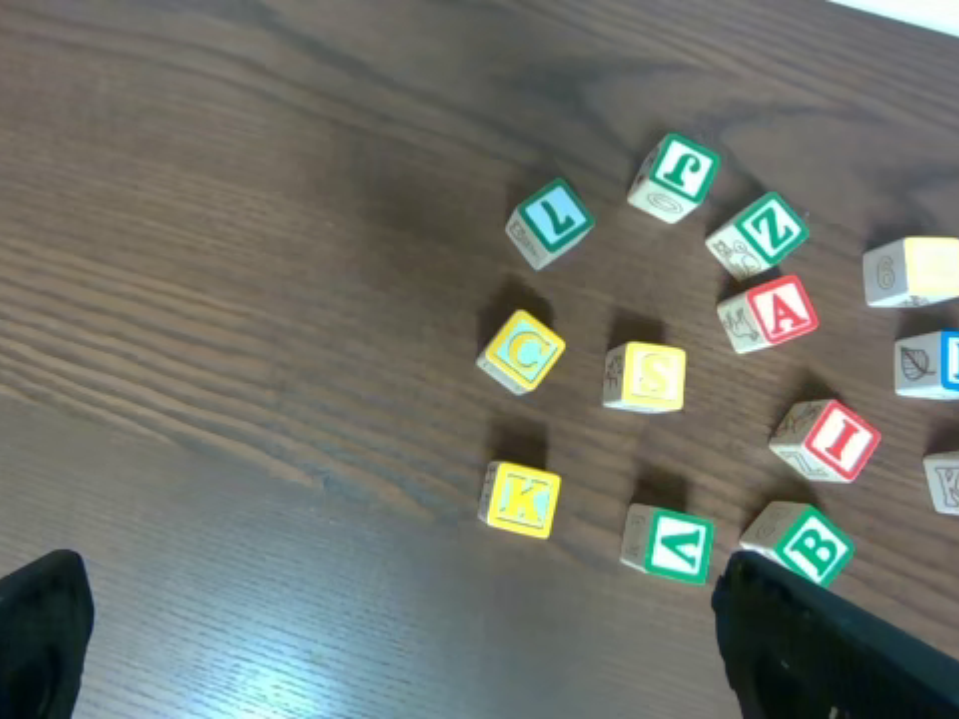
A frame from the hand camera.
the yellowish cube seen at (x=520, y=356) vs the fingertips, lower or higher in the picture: higher
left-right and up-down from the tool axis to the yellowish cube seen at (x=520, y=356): 6 cm right, then 6 cm down
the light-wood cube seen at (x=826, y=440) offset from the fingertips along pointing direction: 19 cm
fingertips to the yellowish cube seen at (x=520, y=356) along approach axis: 21 cm
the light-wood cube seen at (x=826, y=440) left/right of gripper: right
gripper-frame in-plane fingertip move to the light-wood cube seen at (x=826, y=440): 21 cm right, then 10 cm down
